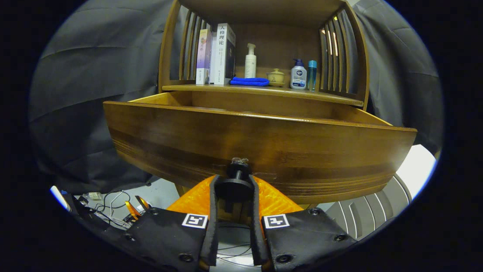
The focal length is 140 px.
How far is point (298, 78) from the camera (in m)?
0.49
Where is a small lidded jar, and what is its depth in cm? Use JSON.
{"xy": [276, 76], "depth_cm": 50.9}
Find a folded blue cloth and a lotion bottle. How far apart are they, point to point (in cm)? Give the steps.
Folded blue cloth: at (249, 81), depth ≈ 47.6 cm
Lotion bottle: at (298, 74), depth ≈ 48.8 cm
Difference in the image plane ≈ 19.9 cm
Depth difference = 48.8 − 47.6 = 1.2 cm
Distance = √(difference in the image plane² + depth difference²) = √(19.9² + 1.2²) = 19.9 cm
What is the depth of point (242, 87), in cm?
31.9
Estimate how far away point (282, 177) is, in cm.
15.0
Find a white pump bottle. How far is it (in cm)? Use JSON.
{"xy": [250, 61], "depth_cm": 51.0}
